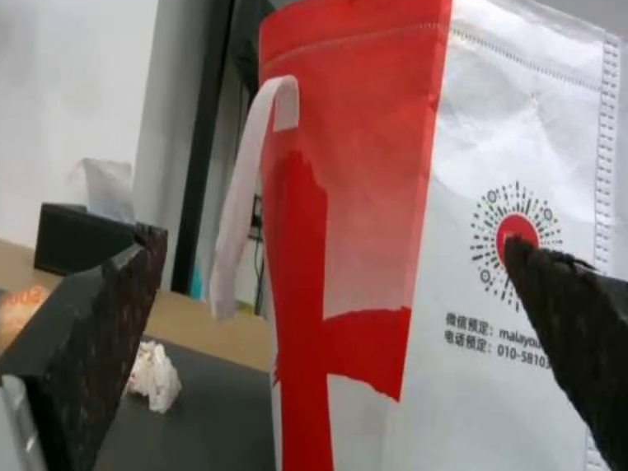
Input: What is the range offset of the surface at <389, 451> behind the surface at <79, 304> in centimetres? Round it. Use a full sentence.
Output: The depth of the surface at <389, 451> exceeds that of the surface at <79, 304> by 10 centimetres.
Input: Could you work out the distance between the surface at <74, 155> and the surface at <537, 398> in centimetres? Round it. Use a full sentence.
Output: The segment joining the surface at <74, 155> and the surface at <537, 398> has a length of 94 centimetres.
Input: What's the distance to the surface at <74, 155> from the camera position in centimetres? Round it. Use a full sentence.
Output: The camera sees the surface at <74, 155> at a depth of 86 centimetres.
